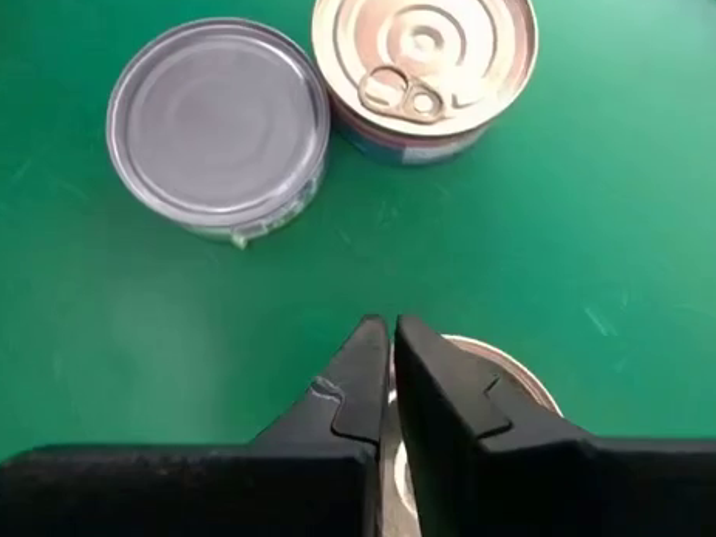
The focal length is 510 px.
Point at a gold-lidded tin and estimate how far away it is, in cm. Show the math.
Position in the image: (424, 42)
Edge pixels: (320, 71), (531, 71)
Span in the image = 531 - 320 = 211 px
Actual span ≈ 8.1 cm
Depth = focal length × actual span / span in the image = 510 × 8.1 / 211 = 19.6 cm
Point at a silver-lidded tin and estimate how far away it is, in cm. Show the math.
Position in the image: (218, 113)
Edge pixels: (113, 90), (322, 159)
Span in the image = √((322 - 113)² + (159 - 90)²) = 220 px
Actual span ≈ 8.6 cm
Depth = focal length × actual span / span in the image = 510 × 8.6 / 220 = 19.9 cm
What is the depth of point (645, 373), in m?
0.211
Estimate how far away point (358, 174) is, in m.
0.226
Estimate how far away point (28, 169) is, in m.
0.225
